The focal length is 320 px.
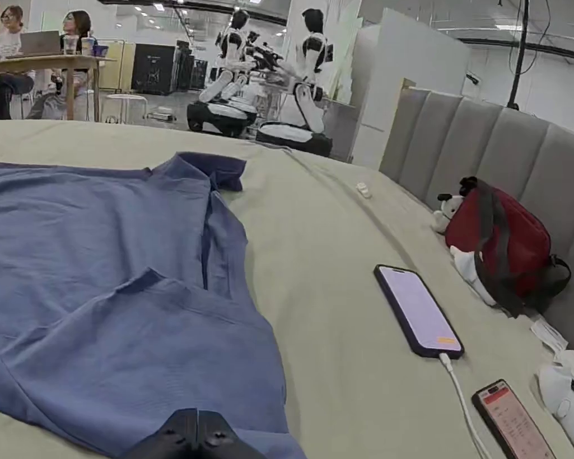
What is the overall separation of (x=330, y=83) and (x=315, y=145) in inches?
36.80

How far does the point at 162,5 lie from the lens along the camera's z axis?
630.2 centimetres

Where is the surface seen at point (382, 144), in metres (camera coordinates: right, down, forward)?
(0.983, -0.861, 3.137)

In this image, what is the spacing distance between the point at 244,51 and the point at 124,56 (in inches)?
197.46

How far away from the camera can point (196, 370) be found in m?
0.187

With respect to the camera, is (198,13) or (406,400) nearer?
(406,400)

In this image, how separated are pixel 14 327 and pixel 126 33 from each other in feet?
28.182

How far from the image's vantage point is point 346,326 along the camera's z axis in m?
0.313

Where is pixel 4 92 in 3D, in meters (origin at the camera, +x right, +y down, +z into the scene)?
(-2.183, -1.262, 1.757)

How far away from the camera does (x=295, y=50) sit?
107.27 inches

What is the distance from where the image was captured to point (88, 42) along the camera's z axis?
169.3cm

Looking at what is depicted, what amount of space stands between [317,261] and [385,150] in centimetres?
89.7

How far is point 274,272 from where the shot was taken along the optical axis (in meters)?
0.360

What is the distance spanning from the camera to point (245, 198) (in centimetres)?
54.6

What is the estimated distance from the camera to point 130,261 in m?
0.286

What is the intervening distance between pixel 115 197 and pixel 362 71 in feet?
10.953

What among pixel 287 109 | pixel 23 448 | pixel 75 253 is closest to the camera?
pixel 23 448

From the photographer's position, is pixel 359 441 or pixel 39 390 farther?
pixel 359 441

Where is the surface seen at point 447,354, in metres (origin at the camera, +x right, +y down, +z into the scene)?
(0.186, 0.128, 0.316)

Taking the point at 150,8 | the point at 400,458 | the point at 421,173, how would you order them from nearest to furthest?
the point at 400,458 < the point at 421,173 < the point at 150,8

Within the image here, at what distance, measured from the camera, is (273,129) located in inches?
116.52

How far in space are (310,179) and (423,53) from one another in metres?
2.838
